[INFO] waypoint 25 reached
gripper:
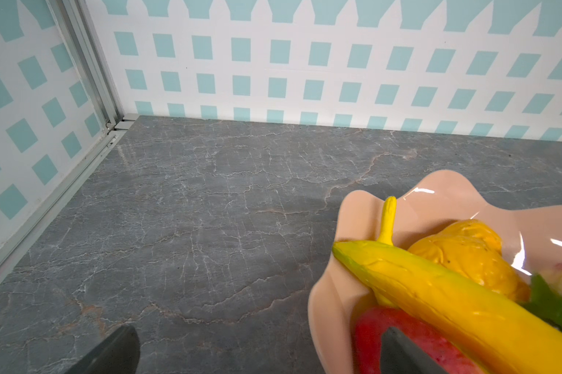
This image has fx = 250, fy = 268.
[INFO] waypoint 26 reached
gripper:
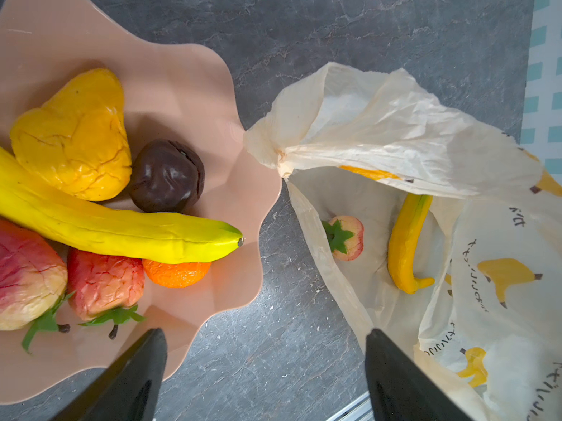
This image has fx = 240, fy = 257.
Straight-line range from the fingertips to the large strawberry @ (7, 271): 157 mm.
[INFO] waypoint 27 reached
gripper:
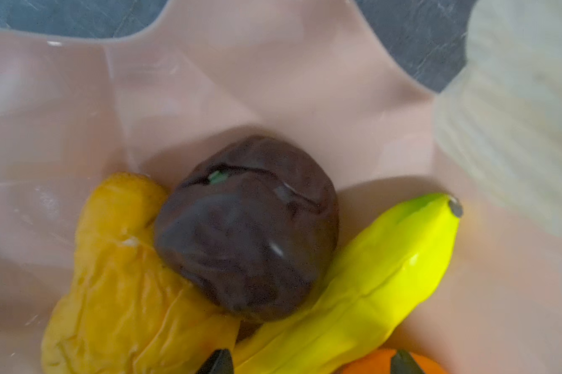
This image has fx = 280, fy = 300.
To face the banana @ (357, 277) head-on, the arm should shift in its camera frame up.
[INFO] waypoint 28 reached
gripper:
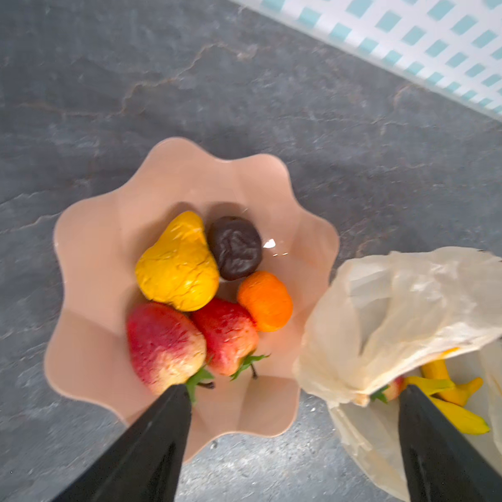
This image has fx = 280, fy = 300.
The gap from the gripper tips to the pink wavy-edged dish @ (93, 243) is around 203 mm.
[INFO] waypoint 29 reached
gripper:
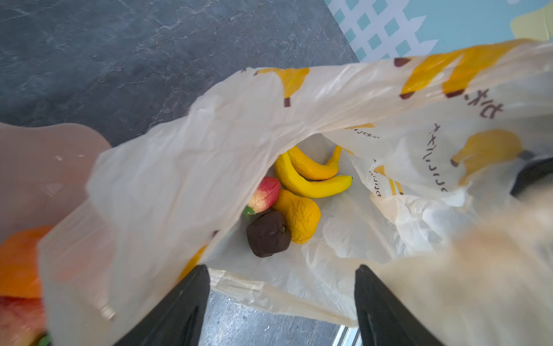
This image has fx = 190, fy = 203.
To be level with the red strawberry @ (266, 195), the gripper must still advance 158 mm.
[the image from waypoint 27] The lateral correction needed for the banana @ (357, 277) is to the right.
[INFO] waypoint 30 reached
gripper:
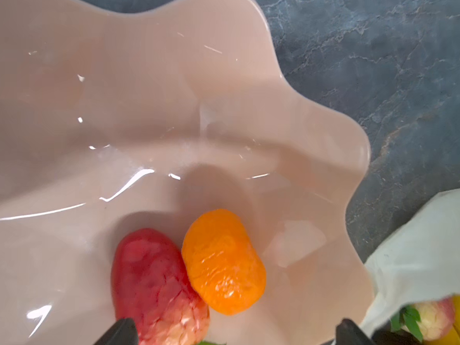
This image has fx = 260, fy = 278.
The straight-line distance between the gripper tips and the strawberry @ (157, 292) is 66 mm.
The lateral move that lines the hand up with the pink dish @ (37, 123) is 93 mm to the left.
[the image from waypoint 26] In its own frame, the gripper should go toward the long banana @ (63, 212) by 134 mm to the left and 12 mm up.
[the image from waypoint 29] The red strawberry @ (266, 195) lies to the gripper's left.
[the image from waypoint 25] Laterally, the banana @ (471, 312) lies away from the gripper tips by 106 mm to the right.
